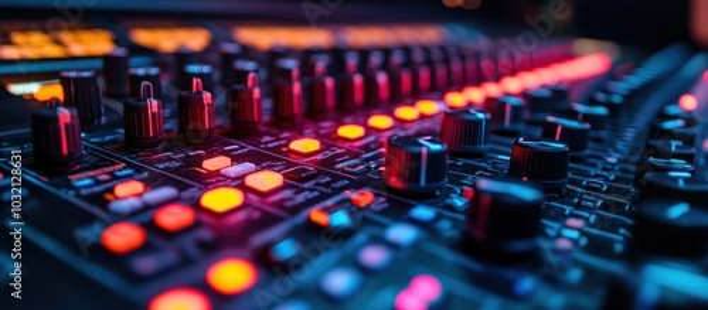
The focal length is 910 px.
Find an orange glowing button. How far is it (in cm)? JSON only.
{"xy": [231, 276], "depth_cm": 18.4}
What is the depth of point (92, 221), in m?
0.200
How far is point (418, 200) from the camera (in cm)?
22.8
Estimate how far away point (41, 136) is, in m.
0.225
